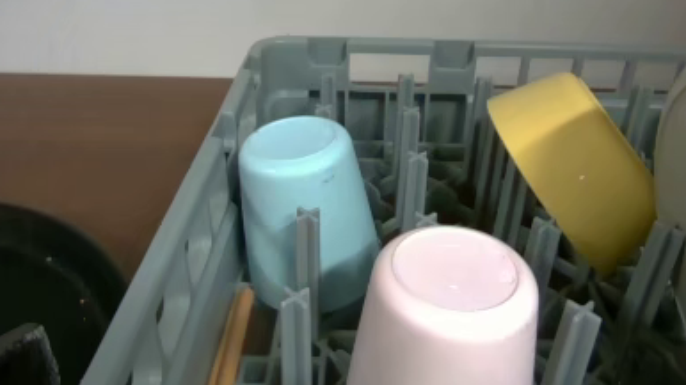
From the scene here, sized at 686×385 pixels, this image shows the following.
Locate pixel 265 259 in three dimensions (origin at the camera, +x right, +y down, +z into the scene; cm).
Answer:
(-3.9, 3.4, 29.6)

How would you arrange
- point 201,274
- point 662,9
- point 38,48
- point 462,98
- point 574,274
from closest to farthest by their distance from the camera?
point 201,274 → point 574,274 → point 462,98 → point 662,9 → point 38,48

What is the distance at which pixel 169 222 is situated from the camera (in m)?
0.238

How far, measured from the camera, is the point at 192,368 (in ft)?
0.811

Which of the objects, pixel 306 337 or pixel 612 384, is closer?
pixel 306 337

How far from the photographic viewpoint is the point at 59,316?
32.4 centimetres

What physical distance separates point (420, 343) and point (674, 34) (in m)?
0.541

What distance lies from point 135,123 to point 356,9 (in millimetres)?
244

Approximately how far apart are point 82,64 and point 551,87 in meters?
0.516

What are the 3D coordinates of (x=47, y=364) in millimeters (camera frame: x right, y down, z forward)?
(-50, 29, 98)

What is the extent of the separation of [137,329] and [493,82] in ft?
1.090

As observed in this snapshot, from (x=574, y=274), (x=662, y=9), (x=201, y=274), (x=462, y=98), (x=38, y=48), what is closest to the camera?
(x=201, y=274)

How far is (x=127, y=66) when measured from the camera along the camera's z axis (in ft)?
2.033

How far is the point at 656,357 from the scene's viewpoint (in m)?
0.088

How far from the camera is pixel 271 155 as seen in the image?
276 millimetres

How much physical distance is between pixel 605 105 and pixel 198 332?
314mm

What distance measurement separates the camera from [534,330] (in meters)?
0.198

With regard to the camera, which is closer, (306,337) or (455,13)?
(306,337)

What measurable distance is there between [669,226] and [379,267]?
15.0 centimetres

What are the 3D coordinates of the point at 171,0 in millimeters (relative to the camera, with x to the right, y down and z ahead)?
(-177, -198, 576)

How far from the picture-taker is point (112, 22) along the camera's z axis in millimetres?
591

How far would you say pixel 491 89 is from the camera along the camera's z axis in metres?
0.430

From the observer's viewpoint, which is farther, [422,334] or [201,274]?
[201,274]
